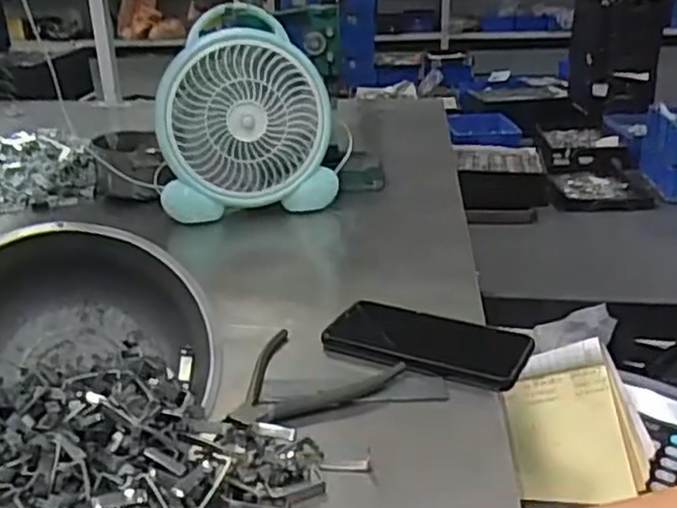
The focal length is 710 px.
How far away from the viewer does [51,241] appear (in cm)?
48.4

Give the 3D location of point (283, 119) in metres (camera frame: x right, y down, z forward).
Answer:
(-0.067, -0.164, 0.870)

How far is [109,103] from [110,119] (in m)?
0.041

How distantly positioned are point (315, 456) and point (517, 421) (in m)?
0.282

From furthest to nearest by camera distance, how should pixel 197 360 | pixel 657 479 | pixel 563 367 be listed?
pixel 563 367, pixel 657 479, pixel 197 360

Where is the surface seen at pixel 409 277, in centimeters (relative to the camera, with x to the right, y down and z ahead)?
(7.4, 2.4, 74.7)

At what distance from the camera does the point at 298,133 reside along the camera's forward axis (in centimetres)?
88.3

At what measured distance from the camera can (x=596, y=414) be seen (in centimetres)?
67.1

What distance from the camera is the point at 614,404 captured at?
2.211 ft

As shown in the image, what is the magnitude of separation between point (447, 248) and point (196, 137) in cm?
33.0

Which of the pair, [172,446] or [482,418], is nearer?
[172,446]

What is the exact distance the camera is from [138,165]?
942 millimetres

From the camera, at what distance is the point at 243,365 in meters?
0.593

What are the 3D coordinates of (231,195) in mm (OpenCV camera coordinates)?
(-134, -73, 887)

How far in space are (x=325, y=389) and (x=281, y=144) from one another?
42.2cm

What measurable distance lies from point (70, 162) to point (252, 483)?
781 millimetres

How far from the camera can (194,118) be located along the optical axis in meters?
0.849

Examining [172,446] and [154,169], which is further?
[154,169]

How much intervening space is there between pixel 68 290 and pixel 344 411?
8.51 inches

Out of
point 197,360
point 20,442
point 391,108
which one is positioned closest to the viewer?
point 20,442

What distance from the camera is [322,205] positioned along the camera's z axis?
35.93 inches

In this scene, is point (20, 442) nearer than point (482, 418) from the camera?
Yes

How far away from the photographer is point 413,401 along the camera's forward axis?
1.712 feet
